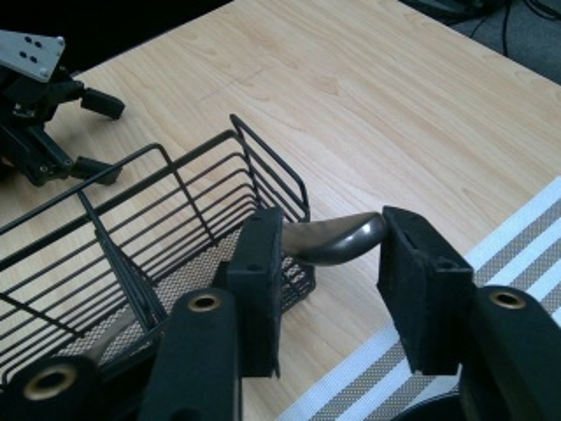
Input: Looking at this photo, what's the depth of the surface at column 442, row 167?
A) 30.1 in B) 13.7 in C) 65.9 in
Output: B) 13.7 in
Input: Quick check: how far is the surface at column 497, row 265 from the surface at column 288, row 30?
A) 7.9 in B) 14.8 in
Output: B) 14.8 in
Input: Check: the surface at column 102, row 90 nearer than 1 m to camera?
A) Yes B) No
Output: A) Yes
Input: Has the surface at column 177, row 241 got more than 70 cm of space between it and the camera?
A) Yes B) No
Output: B) No
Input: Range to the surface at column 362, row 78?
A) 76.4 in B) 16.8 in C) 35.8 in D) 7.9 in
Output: B) 16.8 in
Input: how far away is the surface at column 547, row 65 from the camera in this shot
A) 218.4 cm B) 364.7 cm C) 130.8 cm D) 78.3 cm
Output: C) 130.8 cm
